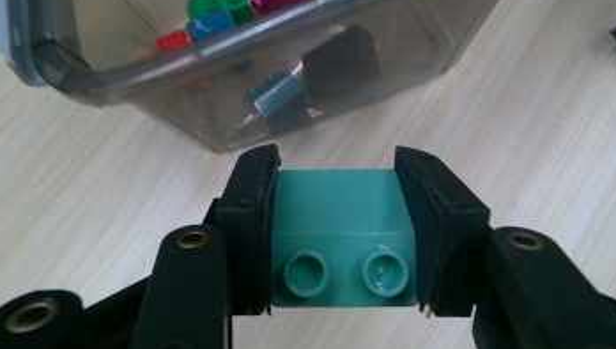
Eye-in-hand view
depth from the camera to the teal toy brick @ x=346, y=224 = 90mm
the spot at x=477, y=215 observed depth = 75mm
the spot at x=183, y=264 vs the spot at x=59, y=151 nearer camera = The spot at x=183, y=264
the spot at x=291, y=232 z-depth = 88mm
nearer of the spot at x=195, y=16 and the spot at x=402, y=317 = The spot at x=402, y=317
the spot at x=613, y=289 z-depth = 216mm
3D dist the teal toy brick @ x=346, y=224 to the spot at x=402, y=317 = 159mm
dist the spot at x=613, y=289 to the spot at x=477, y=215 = 204mm
